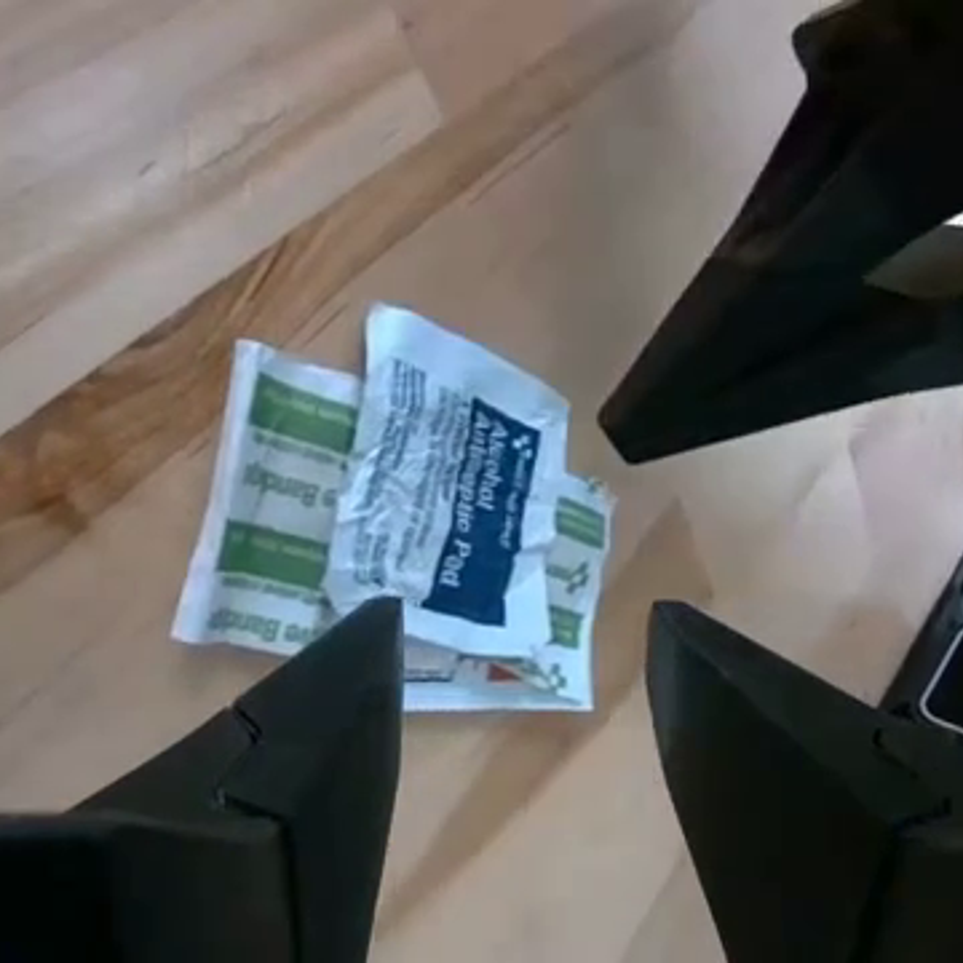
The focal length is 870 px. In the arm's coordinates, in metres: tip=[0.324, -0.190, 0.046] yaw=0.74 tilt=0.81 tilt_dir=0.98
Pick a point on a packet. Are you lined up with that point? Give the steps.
Packet: at (448, 498)
Where the gripper would land, going straight down: (337, 582)
Error right in the picture ≈ 0.017 m
Error up in the picture ≈ 0.013 m
Picture right, in the arm's axes = (cos(yaw), sin(yaw)) = (cos(0.74), sin(0.74)) = (0.738, 0.674)
Picture up, in the arm's axes = (-sin(yaw), cos(yaw)) = (-0.674, 0.738)
Move = error right · picture right + error up · picture up = 0.017 · (0.738, 0.674) + 0.013 · (-0.674, 0.738) = (0.004, 0.021) m
Goal = tip + move = (0.324, -0.190) + (0.004, 0.021) = (0.328, -0.169) m
Distance to move = √(0.004² + 0.021²) = 0.021 m
Lined up (within 0.02 m)? 0.021 ≥ 0.02, so no
